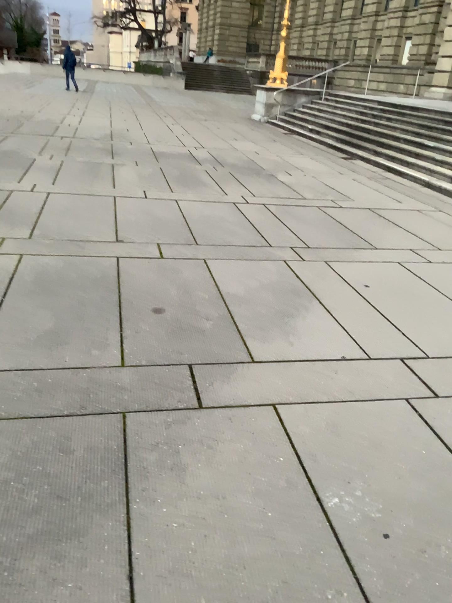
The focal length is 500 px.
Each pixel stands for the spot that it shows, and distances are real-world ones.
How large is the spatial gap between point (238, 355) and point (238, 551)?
1.31 meters

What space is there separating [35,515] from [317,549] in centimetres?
100

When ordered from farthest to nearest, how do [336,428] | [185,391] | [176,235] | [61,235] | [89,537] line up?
[176,235], [61,235], [185,391], [336,428], [89,537]

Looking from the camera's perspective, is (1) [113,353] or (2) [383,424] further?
(1) [113,353]

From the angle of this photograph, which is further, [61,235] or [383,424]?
[61,235]

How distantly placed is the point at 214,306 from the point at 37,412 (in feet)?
4.94

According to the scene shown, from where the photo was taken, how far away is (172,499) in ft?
6.19

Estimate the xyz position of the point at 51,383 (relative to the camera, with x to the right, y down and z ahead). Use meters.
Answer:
(-0.86, 0.44, 2.48)

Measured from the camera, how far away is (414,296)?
4012 millimetres

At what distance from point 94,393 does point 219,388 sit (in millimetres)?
629

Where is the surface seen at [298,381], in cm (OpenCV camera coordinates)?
(40, 47, 273)

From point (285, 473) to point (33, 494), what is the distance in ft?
3.23

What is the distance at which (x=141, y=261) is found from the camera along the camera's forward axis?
4.11 meters

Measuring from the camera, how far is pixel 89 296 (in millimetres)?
3414

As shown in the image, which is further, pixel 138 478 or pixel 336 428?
pixel 336 428

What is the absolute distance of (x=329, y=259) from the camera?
15.2 feet

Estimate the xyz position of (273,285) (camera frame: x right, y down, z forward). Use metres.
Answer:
(0.38, -0.08, 3.94)

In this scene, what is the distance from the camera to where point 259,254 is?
14.9 ft

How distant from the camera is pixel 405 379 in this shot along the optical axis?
2.85m

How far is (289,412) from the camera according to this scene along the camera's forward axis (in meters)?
2.47

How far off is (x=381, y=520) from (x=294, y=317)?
1.70 metres

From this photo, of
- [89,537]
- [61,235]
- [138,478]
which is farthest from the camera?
[61,235]

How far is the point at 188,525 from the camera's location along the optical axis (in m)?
1.79
